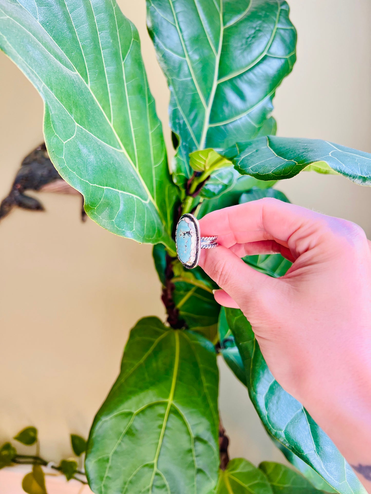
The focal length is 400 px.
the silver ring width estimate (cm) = 2
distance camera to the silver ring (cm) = 21
